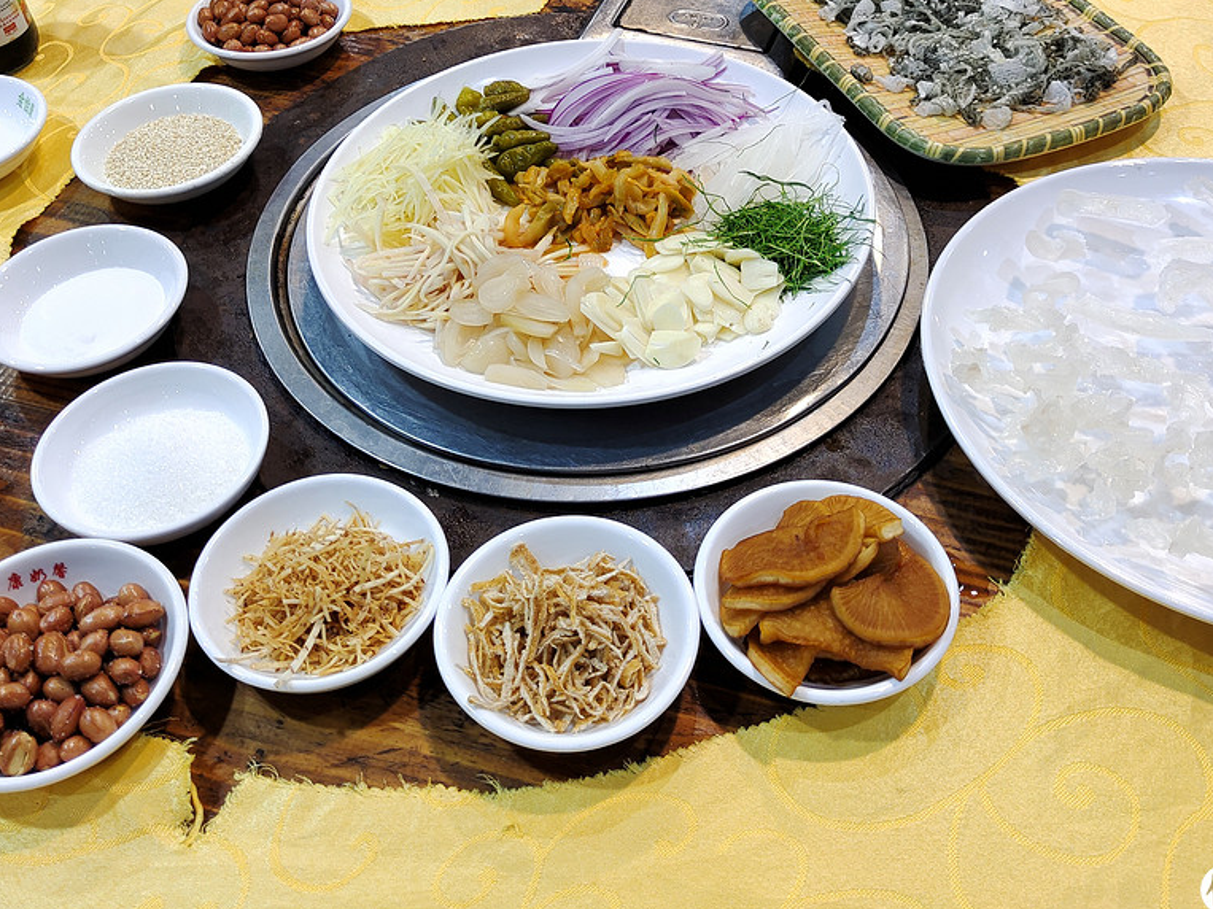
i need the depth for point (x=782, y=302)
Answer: 25.6 in or so.
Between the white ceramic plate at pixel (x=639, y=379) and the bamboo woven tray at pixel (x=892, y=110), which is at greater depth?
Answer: That would be the bamboo woven tray.
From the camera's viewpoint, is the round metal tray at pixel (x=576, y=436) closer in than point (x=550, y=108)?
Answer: yes
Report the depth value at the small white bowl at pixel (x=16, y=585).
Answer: It's roughly 21.6 in from the lens.
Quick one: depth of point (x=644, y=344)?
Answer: Roughly 24.6 in from the viewpoint.
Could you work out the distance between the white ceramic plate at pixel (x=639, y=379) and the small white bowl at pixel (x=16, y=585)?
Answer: My estimate is 11.4 in.
